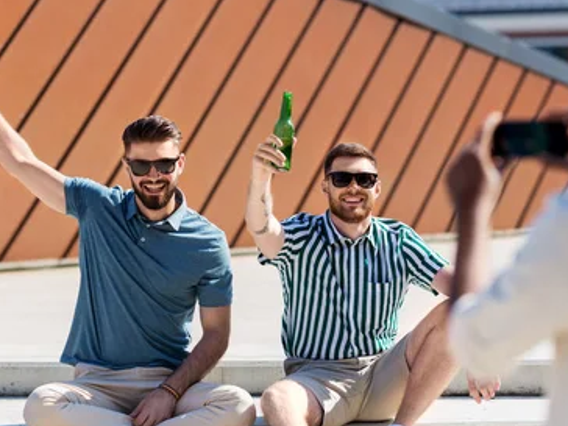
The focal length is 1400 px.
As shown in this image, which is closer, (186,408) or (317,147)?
(186,408)

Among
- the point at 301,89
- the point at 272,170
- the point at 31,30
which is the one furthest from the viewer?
the point at 301,89

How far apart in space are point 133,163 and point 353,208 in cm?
78

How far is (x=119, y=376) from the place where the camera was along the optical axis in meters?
4.87

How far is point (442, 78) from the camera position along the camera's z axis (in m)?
12.5

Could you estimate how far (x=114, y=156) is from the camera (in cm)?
987

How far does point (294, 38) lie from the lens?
11.0m

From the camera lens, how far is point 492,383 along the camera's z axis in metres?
4.53

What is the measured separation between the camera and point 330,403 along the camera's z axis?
15.9ft

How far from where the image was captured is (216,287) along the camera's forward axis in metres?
4.85

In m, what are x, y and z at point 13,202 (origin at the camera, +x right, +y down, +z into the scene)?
(-1.80, -0.07, 9.42)

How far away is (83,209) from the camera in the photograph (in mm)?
4889

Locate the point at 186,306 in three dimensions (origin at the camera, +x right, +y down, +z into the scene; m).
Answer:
(-0.34, 0.33, 4.90)

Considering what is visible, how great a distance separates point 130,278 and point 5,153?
0.59 metres

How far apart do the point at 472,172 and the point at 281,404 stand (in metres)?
2.67

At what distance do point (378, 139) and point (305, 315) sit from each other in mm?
7049

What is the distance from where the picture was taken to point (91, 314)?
16.0 feet

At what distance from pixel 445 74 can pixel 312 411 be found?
8103 millimetres

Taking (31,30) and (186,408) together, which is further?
(31,30)

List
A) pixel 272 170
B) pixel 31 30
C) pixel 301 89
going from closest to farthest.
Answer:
pixel 272 170 → pixel 31 30 → pixel 301 89

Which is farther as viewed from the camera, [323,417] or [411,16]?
[411,16]

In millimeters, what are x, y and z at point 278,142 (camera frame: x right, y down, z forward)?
(-17, -222, 4435)

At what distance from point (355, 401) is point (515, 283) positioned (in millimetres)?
3092
